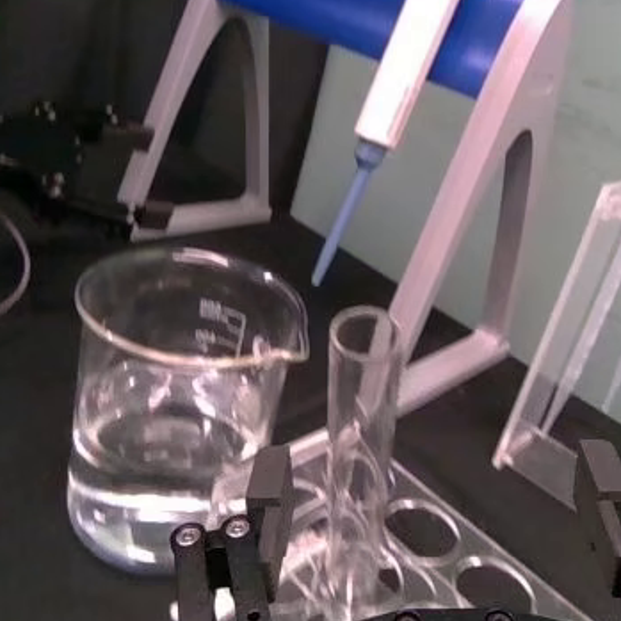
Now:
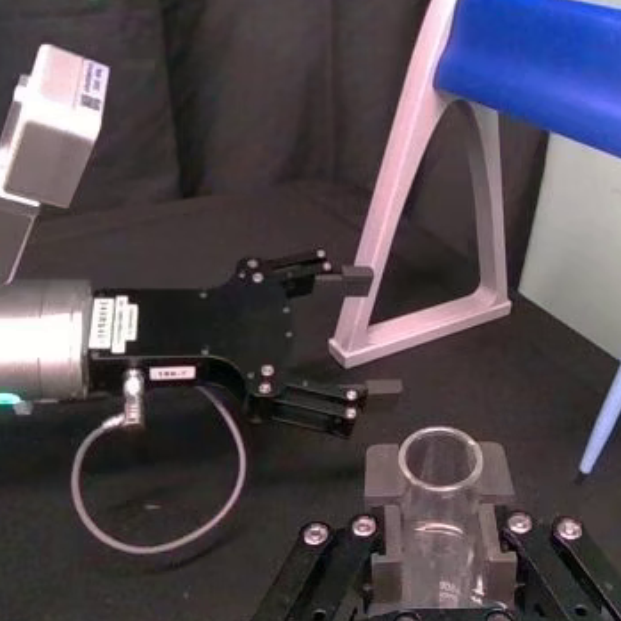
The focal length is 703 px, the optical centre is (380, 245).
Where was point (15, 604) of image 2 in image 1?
out of view
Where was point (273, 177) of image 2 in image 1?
[50, 98]
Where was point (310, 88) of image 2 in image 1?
[96, 17]
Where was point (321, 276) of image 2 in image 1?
[108, 128]
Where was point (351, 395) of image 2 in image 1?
[130, 210]
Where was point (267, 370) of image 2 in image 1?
[59, 178]
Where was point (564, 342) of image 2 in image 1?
[312, 242]
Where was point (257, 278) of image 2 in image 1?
[51, 116]
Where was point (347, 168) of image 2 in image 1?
[127, 102]
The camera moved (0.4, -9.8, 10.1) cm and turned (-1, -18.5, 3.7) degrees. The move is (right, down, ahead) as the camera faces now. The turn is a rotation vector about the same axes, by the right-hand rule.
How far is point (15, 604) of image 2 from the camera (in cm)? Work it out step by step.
Same point in image 1: out of view, so can't triangulate
Depth by eye: about 33.9 cm
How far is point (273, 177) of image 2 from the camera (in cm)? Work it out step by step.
Same point in image 1: (50, 98)
Lens distortion: small
With the camera's turn undone = (50, 98) rotated by (1, 18.5, -3.7) degrees = (289, 112)
Shift in y = 112 - 177 = -65 px
Pixels from centre = 112 - 245 = -133 px
Depth = (focal length * move down - pixels from centre * move ahead) / shift = (703 * (-9.8) - (-133) * 10.1) / (-65) = (-6889.4 - (-1343.3)) / (-65) = -5546.1 / (-65) = 85.3 cm
